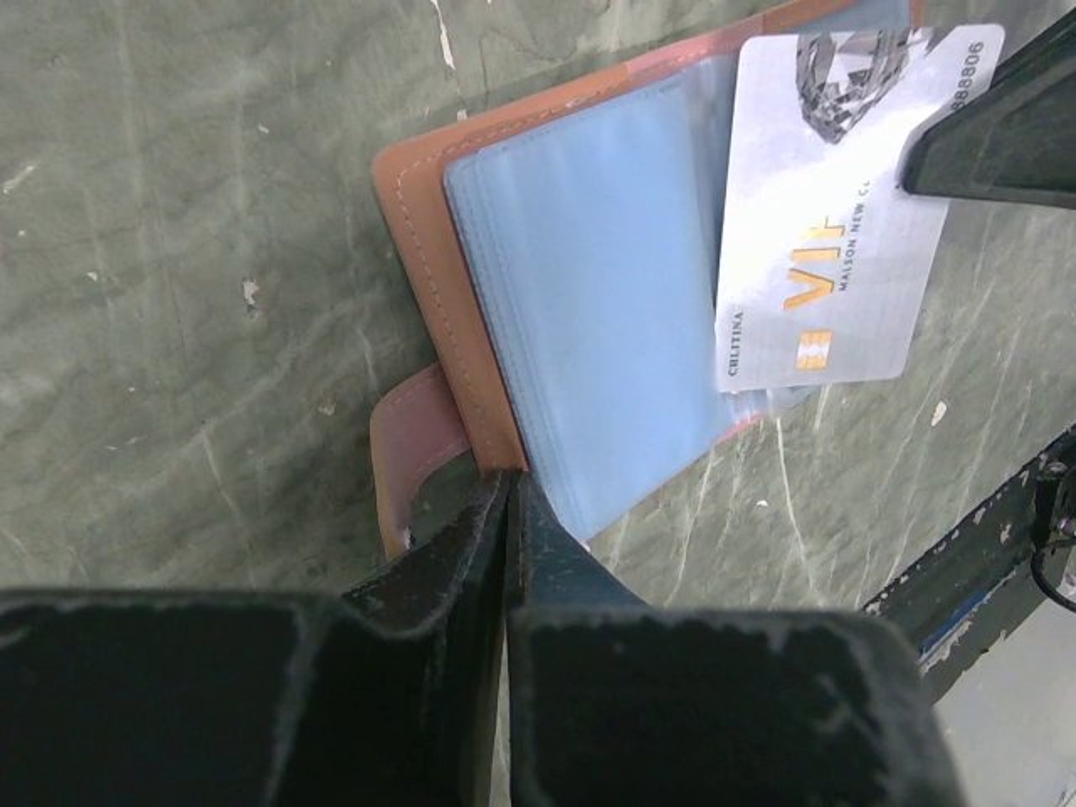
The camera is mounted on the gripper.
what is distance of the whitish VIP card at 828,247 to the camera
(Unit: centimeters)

16.0cm

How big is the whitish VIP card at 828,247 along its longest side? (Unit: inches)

3.3in

